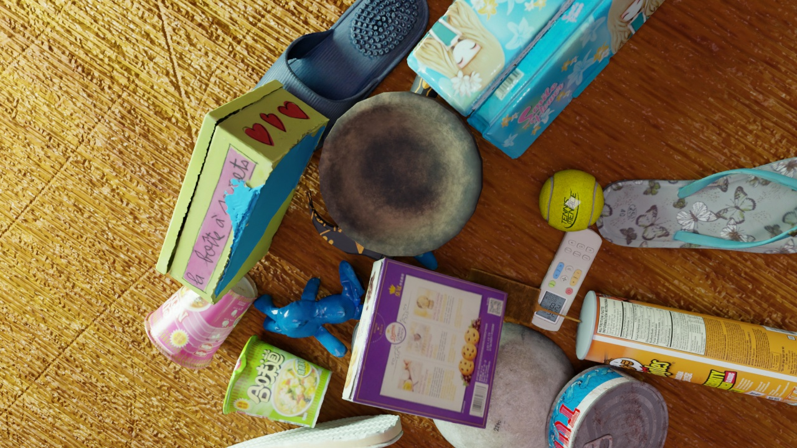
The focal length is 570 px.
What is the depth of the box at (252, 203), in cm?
60.2
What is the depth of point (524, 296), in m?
0.63
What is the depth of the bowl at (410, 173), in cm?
58.2
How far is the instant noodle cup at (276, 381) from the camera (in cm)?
69.5
